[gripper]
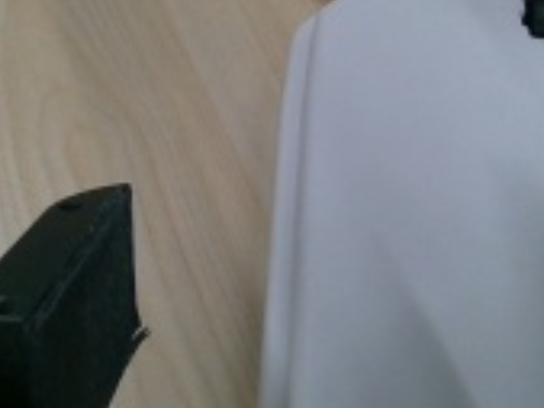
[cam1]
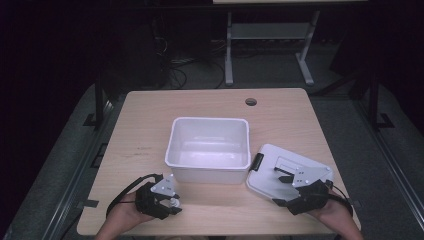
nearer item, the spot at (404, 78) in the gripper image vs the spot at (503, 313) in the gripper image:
The spot at (503, 313) in the gripper image
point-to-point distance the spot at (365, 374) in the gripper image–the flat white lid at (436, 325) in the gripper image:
0.7 inches
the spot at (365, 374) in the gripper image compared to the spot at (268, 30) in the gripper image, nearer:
The spot at (365, 374) in the gripper image
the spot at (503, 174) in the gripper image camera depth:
5.8 inches
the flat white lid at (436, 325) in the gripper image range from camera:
5.2 inches
